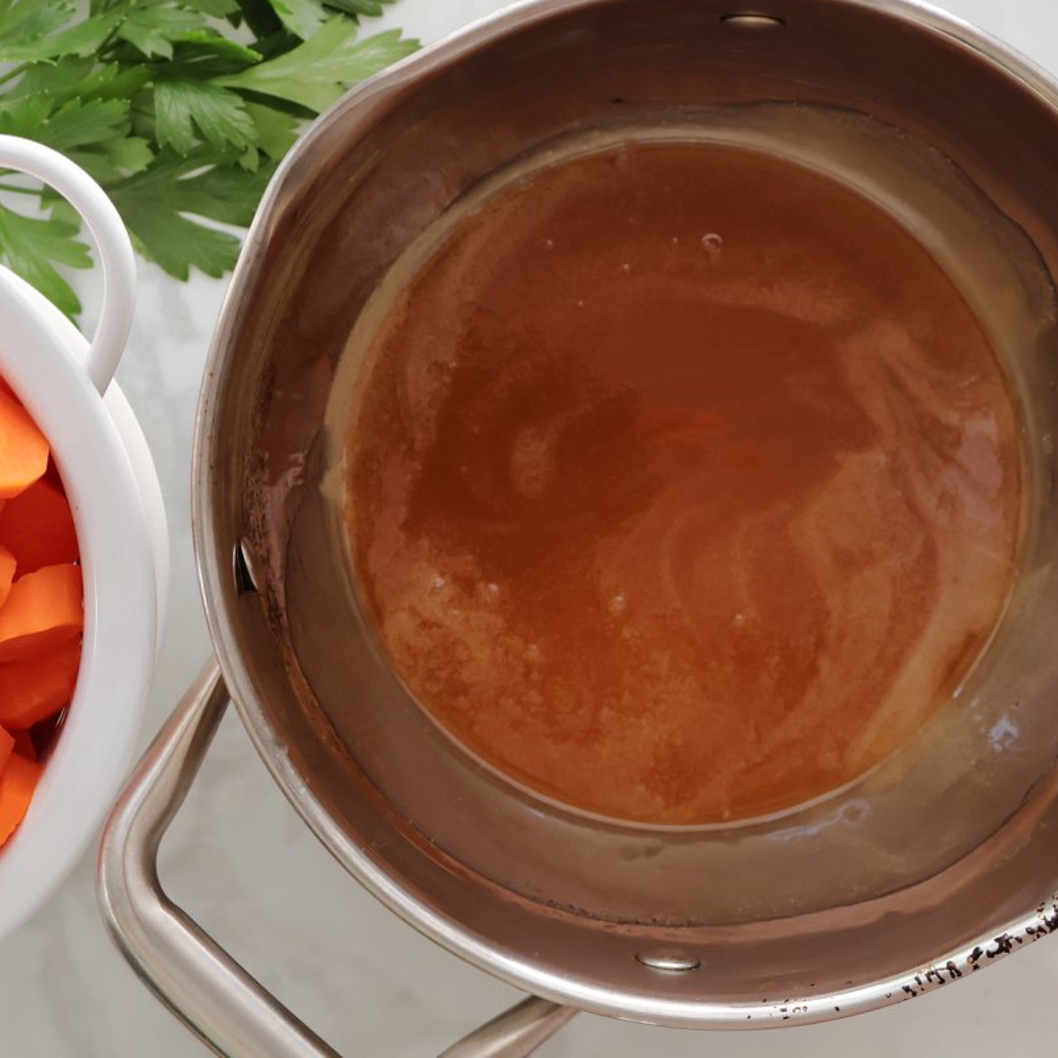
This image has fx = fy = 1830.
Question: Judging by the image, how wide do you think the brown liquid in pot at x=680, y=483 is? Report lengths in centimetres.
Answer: That'd be about 14.9 centimetres.

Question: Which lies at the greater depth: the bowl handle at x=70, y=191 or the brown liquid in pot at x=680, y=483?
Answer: The brown liquid in pot is deeper.

